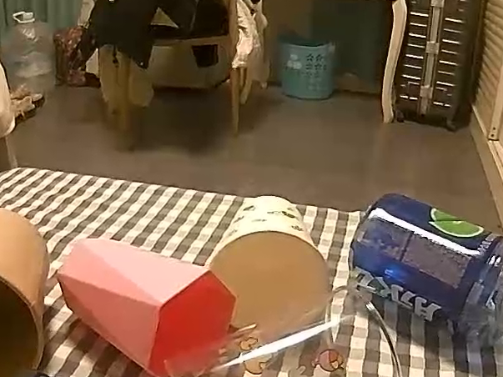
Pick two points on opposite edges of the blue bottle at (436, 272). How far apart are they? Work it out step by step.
Real span: about 6.6 cm
Opposite edges: (419, 315), (458, 219)
Span in pixels = sqrt((458 - 419)^2 + (315 - 219)^2) = 104 px
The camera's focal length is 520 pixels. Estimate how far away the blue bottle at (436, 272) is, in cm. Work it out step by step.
Distance = focal length * real span / span in pixels = 520 * 6.6 / 104 = 33.0 cm
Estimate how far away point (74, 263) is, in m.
0.288
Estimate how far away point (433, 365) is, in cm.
29.5
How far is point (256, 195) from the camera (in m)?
1.650
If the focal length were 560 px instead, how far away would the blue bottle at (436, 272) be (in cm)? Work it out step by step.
Distance = focal length * real span / span in pixels = 560 * 6.6 / 104 = 35.5 cm
